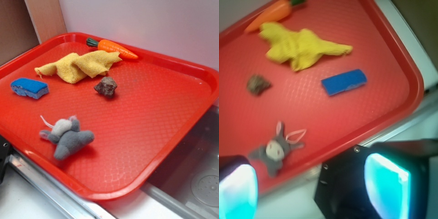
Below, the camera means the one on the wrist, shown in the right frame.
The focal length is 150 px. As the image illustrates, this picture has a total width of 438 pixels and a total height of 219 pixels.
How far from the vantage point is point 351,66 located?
277 millimetres

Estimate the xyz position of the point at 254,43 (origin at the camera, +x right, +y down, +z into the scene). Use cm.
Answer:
(-14.3, -12.8, 27.5)

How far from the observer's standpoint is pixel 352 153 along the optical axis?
25.3 centimetres

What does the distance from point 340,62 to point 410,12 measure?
0.514ft

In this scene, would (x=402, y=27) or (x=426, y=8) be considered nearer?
(x=426, y=8)

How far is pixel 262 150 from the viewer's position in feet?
0.780

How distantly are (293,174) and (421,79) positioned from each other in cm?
27.5

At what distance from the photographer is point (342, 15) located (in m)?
0.282

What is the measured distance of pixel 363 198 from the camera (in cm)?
24.1

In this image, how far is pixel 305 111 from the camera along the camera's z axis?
27.1 cm

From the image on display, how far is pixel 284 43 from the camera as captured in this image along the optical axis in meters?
0.240

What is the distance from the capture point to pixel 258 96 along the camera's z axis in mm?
271

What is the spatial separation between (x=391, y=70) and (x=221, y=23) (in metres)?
0.343

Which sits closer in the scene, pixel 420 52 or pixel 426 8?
pixel 426 8

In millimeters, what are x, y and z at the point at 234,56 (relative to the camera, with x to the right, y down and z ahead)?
(-183, -104, 273)

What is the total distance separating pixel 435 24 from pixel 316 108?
241mm

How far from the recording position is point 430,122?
0.279 meters

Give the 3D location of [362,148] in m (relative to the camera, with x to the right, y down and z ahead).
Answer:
(0.056, 0.064, 0.253)

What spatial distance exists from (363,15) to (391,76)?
0.414 feet

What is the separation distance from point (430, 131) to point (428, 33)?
0.571 ft
